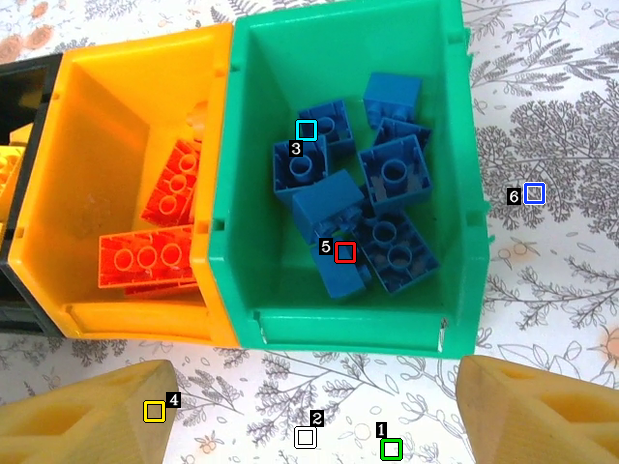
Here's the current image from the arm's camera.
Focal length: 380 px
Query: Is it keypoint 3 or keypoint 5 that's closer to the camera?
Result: Keypoint 5.
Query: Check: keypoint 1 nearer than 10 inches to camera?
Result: Yes
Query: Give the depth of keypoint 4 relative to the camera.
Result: The depth is 3.2 inches.
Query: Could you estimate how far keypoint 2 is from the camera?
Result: Keypoint 2 sits about 8.5 inches away.
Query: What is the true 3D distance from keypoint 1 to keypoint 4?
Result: They're about 6.5 inches apart.
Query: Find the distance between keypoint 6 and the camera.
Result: 8.7 inches.
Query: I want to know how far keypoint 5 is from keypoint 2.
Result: I get 4.4 inches.
